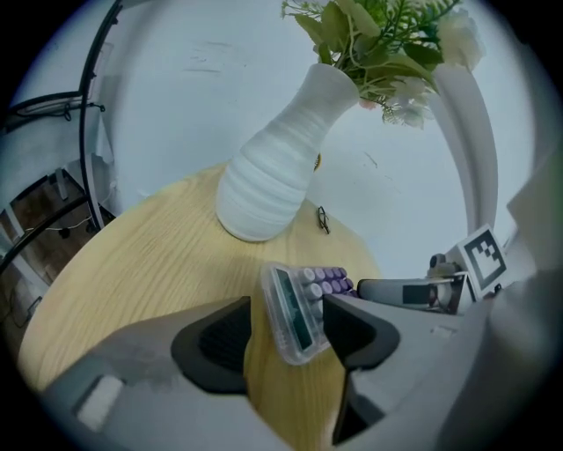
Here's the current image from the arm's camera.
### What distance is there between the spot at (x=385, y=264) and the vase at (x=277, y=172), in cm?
The distance is about 81.5 cm.

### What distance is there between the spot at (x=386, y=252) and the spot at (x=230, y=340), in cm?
The distance is about 76.0 cm.

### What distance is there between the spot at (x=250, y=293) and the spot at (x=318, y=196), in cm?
The distance is about 40.1 cm.

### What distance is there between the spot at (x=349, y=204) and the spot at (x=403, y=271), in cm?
The distance is about 68.9 cm.

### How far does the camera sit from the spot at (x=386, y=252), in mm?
The spot at (x=386, y=252) sits about 577 mm away.

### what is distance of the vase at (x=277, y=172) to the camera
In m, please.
The depth is 0.108 m.

